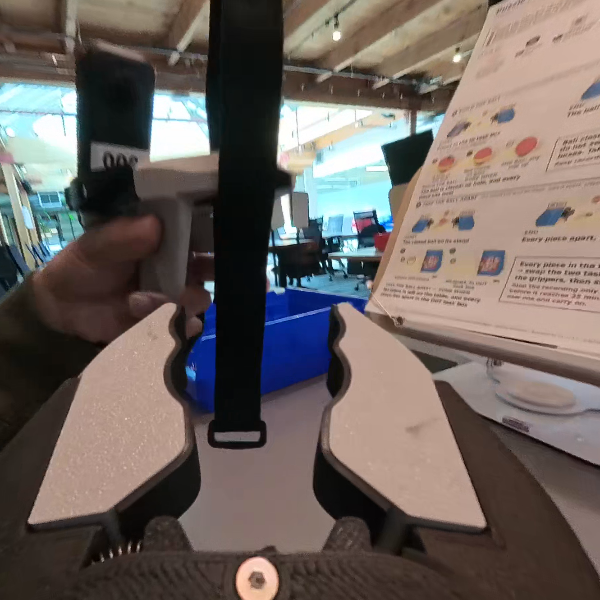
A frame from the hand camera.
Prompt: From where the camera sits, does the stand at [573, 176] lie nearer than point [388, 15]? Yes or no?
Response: Yes.

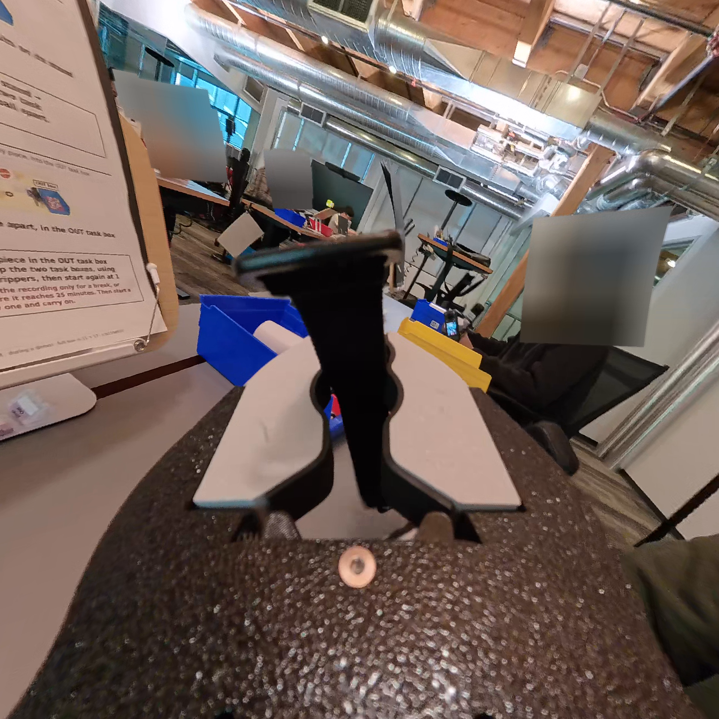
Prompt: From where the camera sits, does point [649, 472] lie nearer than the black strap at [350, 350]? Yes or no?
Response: No.

